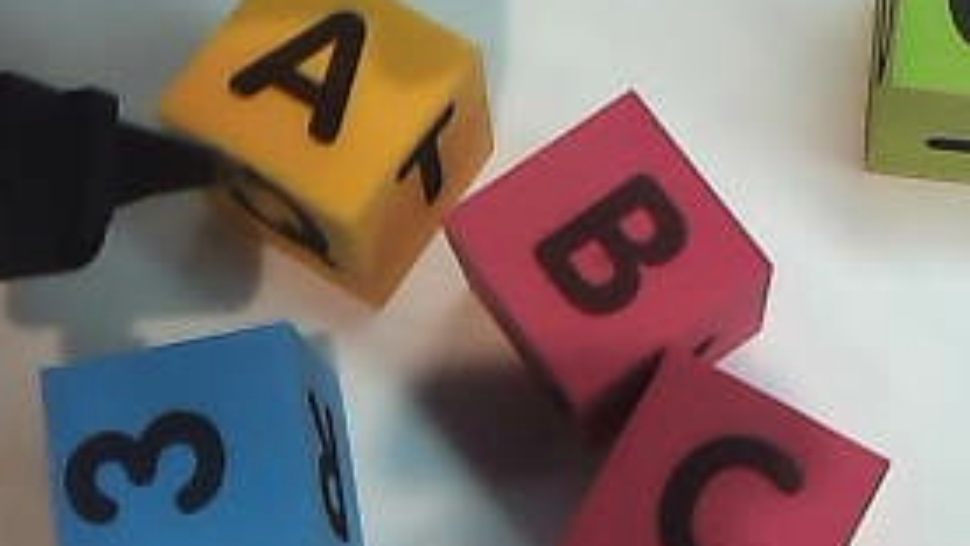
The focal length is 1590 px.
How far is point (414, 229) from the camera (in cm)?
36.8
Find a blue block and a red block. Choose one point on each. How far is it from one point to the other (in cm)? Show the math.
Blue block: pixel (201, 463), depth ≈ 31.5 cm
Red block: pixel (723, 509), depth ≈ 31.4 cm
Gap across the image ≈ 10.3 cm
Depth gap = 31.5 − 31.4 = 0.1 cm
Distance = √(gap across the image² + depth gap²) = √(10.3² + 0.1²) = 10.3 cm
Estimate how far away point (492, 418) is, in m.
0.37
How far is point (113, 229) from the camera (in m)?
0.38
